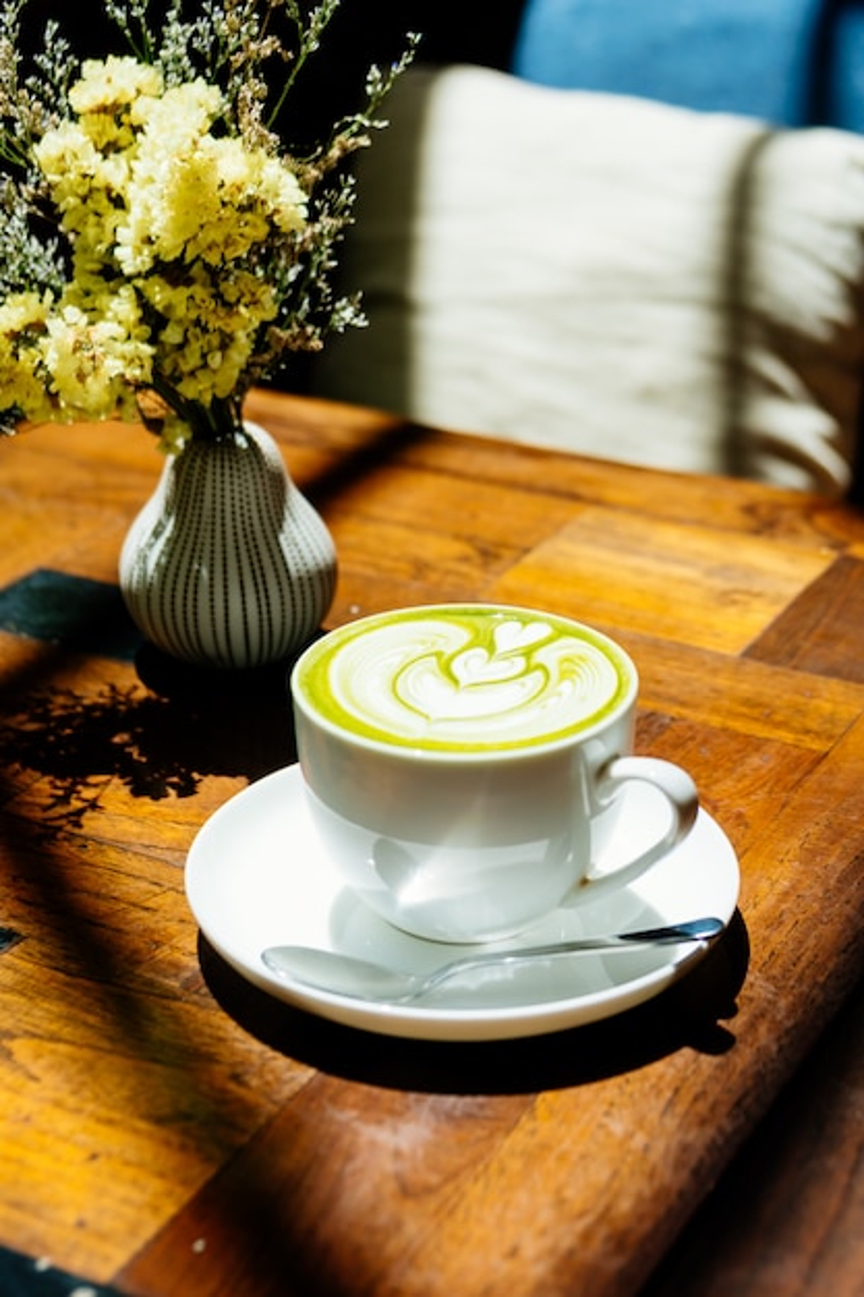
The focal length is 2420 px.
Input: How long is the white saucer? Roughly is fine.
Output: Approximately 6 in
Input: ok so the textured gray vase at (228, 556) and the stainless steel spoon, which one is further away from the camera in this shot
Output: The textured gray vase
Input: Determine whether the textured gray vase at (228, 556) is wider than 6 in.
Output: Nope
